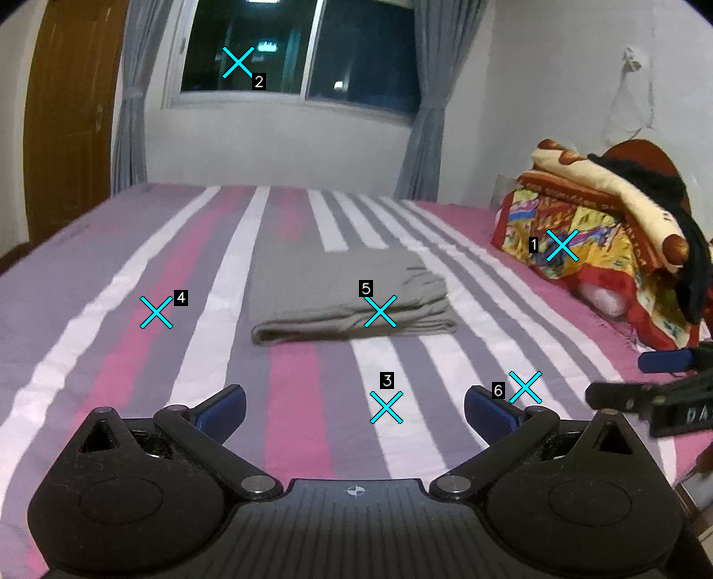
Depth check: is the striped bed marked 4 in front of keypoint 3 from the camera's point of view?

no

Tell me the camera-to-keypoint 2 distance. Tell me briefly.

Somewhere near 151.7 centimetres.

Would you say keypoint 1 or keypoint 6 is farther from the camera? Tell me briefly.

Looks like keypoint 1.

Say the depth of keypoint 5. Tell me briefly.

Around 45.0 centimetres.

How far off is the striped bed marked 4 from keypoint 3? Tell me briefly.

33.7 centimetres

